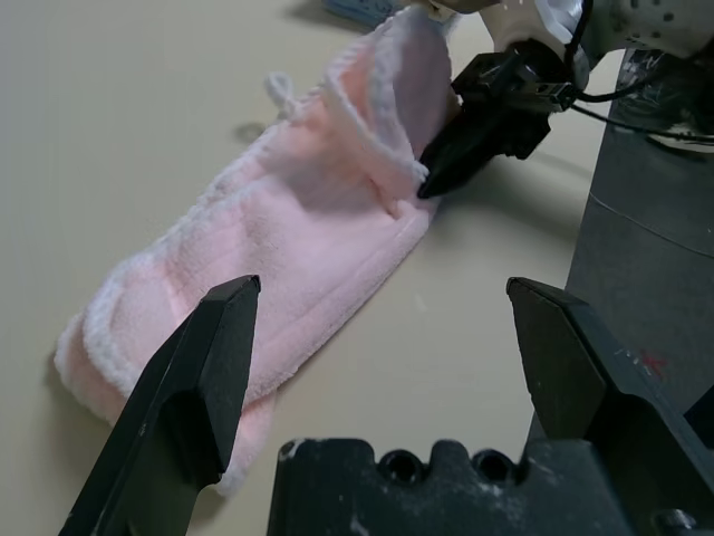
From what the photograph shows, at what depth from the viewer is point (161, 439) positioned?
73mm

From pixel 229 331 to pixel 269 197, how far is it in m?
0.168

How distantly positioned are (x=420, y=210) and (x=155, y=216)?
0.523 ft

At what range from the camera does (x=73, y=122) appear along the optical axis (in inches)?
11.63

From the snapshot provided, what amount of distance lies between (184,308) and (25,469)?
0.084 meters

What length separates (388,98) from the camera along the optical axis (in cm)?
27.3

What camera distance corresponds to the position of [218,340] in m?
0.091

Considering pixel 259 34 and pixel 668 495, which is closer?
pixel 668 495

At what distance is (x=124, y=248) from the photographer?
23.2cm

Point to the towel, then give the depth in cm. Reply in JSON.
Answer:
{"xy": [301, 223], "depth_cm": 25.0}

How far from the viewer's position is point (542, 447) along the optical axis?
0.061m

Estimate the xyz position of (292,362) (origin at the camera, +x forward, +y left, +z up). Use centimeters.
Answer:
(20.3, 2.9, -4.2)

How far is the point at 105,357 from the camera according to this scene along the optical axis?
186mm

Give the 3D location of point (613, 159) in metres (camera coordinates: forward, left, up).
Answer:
(1.798, -1.059, 0.459)

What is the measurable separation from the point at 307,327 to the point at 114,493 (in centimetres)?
15.4

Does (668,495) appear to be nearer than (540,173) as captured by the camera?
Yes

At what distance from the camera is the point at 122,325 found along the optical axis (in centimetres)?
19.9

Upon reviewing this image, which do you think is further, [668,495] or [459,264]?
[459,264]
